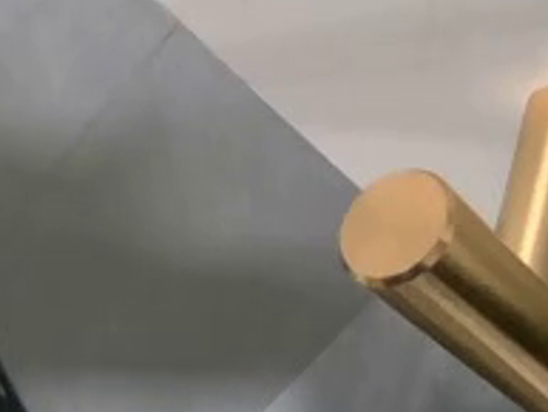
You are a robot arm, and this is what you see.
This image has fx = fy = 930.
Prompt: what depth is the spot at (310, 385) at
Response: roughly 103 cm

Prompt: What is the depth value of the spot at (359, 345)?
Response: roughly 102 cm

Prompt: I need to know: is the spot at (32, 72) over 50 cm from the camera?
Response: yes

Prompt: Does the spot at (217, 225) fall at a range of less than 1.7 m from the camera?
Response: yes

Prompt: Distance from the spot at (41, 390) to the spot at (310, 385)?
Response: roughly 30 cm

